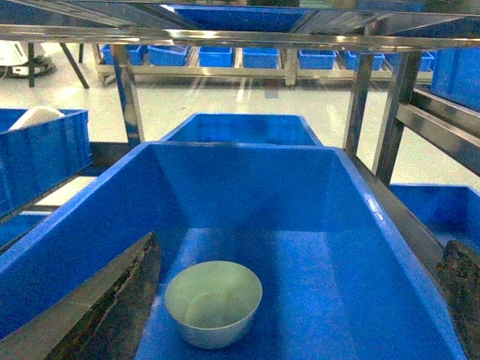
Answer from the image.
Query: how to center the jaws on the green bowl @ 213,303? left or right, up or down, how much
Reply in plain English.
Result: 8.8 centimeters to the left and 32.2 centimeters down.
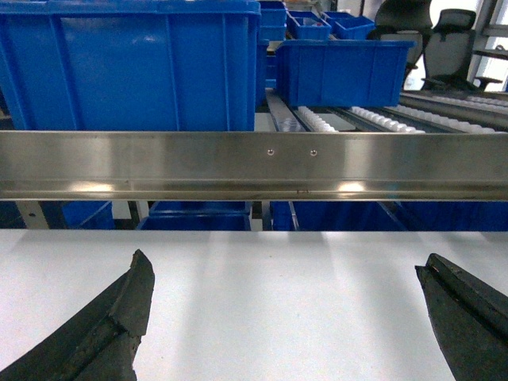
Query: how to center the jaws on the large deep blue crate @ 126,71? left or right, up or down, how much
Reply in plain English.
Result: 17.3 centimeters to the left and 0.4 centimeters up.
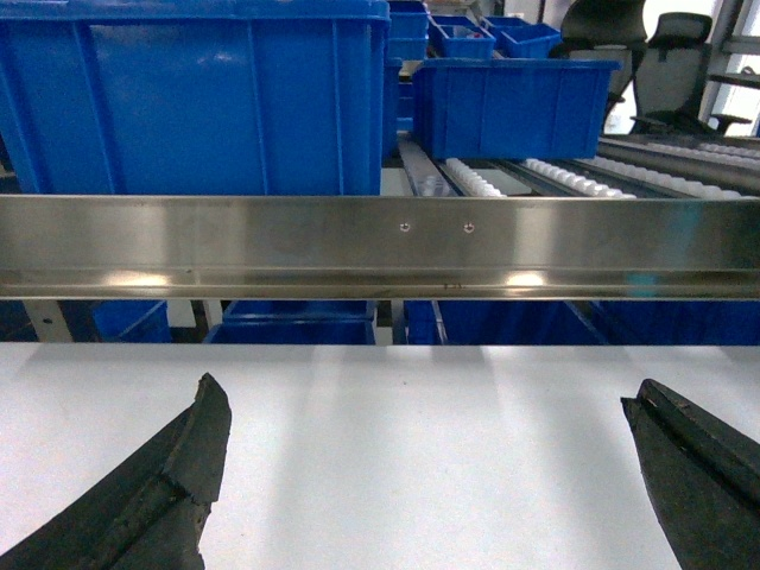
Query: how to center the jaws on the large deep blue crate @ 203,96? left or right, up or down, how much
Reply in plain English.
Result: 15.9 centimeters to the left and 1.2 centimeters up.
